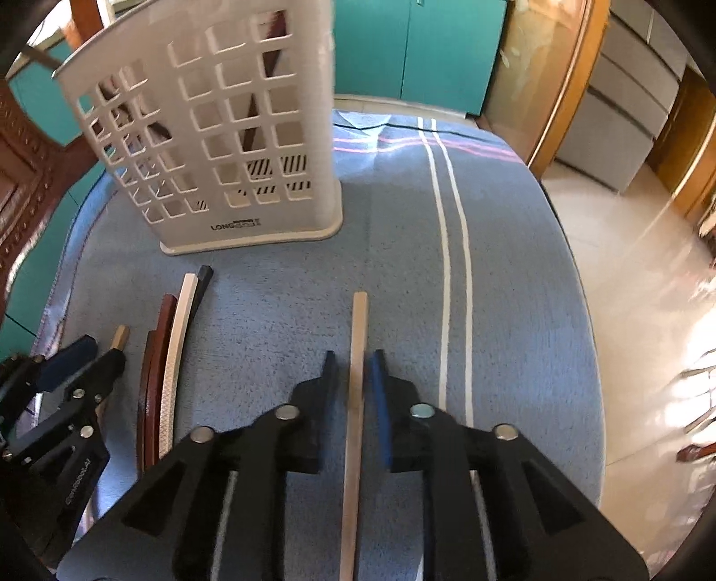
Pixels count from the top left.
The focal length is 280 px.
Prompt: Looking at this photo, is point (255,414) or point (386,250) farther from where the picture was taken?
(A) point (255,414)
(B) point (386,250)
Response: (B) point (386,250)

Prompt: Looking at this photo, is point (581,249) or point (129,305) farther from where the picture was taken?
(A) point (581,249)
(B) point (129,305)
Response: (A) point (581,249)

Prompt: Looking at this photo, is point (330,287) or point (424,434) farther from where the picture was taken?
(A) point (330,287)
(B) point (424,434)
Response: (A) point (330,287)

